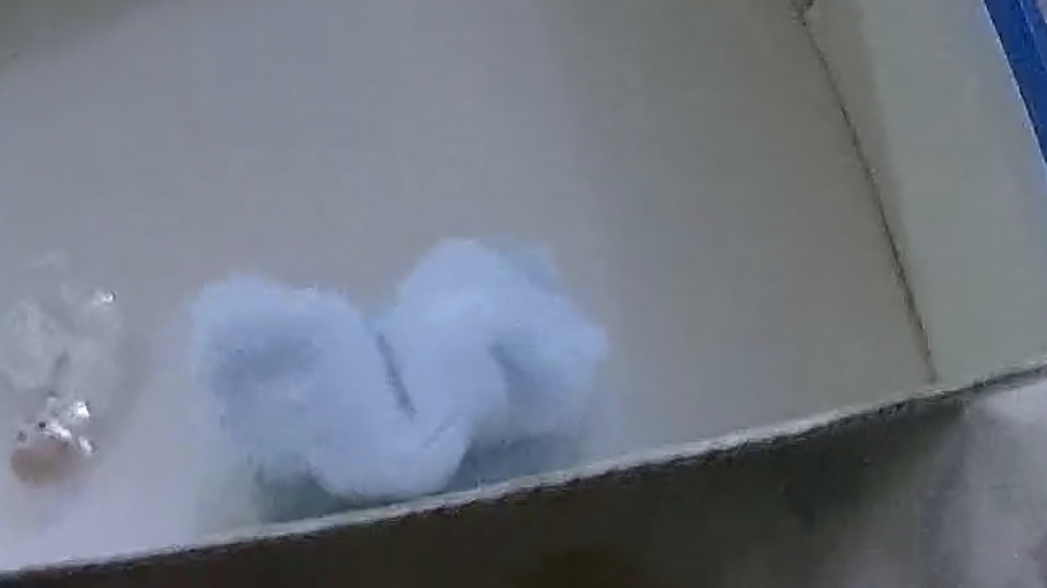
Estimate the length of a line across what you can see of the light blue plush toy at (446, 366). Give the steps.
Actual size ≈ 7.5 cm
Edge pixels: (216, 406), (604, 339)
Size in the image = √((604 − 216)² + (406 − 339)²) = 394 px
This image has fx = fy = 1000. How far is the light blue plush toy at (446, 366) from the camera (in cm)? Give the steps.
Depth = focal length × actual size ÷ size in the image = 1000 × 7.5 ÷ 394 = 19.0 cm
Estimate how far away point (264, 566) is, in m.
0.248
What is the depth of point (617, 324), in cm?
24.2
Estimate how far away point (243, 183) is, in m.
0.279
